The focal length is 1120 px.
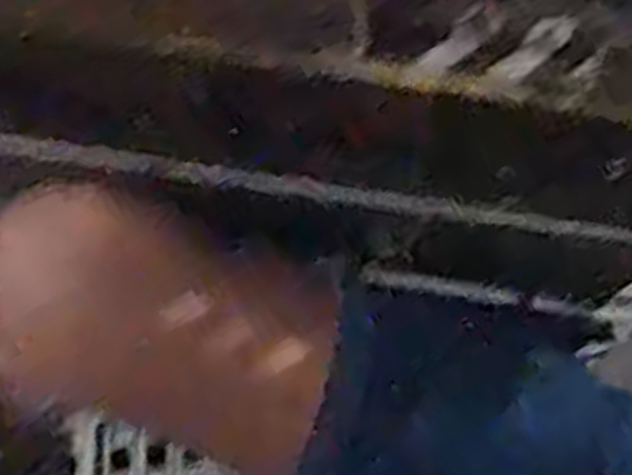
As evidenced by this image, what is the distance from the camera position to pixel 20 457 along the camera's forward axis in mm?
667

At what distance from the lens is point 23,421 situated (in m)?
0.672

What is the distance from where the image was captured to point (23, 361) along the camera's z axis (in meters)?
0.676

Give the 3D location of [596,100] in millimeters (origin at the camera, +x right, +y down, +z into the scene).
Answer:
(100, -49, 392)

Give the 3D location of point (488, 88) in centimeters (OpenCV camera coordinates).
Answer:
(6.2, -5.3, 39.6)

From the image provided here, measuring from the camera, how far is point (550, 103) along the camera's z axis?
0.396m

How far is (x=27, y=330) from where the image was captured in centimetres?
67.4

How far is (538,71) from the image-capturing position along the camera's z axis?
39.0 cm

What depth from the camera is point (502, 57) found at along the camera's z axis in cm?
38.8

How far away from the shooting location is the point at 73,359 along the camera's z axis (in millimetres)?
682

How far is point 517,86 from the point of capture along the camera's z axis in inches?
15.52
